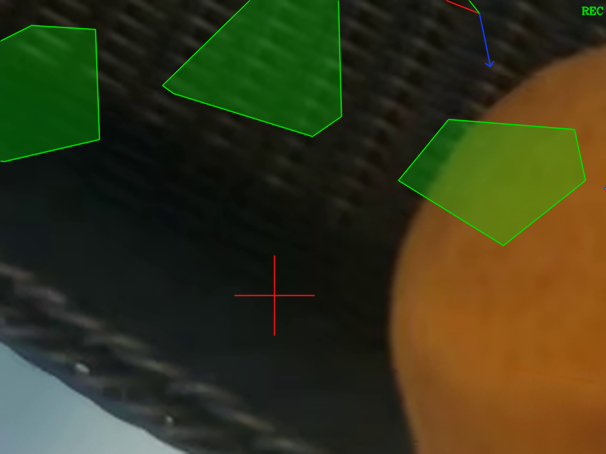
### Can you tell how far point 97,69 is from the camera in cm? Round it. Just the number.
35

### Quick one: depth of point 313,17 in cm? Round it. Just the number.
34

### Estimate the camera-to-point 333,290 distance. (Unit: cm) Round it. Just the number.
33

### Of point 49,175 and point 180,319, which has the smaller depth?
point 180,319

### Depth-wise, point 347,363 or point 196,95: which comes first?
point 347,363

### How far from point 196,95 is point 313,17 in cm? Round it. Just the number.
4

